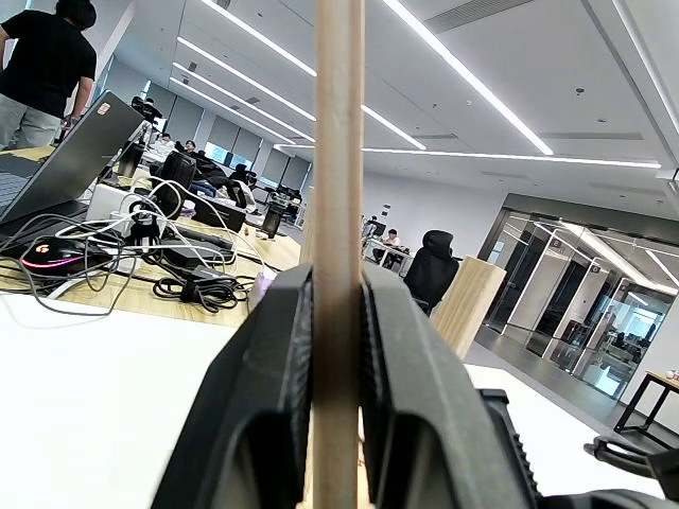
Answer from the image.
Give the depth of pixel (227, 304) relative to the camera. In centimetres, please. Around 60.6 centimetres.
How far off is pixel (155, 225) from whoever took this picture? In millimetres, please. Around 599 millimetres.
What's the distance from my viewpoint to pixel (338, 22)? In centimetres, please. Around 7.9 centimetres.
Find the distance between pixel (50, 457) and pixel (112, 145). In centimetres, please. Around 65.7 centimetres.
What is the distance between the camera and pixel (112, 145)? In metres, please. Around 0.674 metres.
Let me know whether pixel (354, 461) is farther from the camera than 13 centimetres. No.
